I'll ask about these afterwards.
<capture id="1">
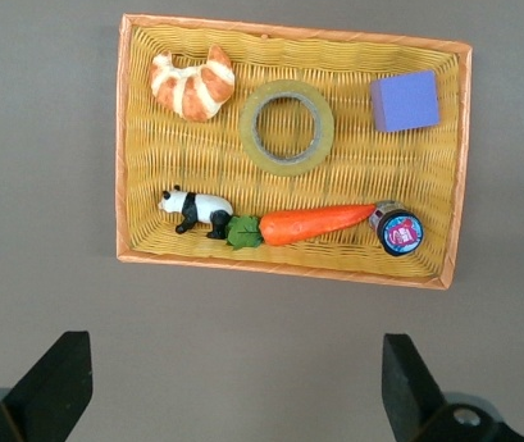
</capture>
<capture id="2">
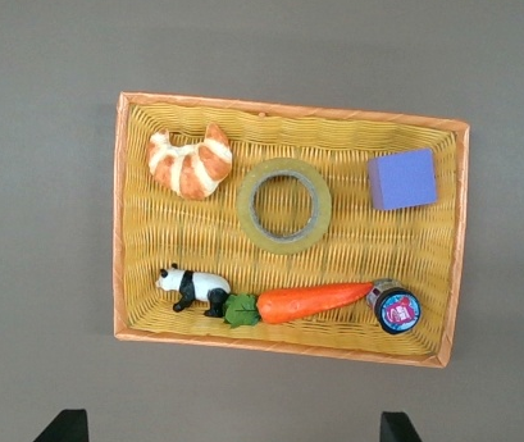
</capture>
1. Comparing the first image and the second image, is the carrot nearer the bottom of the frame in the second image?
Yes
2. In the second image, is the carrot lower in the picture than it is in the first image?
Yes
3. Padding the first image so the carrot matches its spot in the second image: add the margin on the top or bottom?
Top
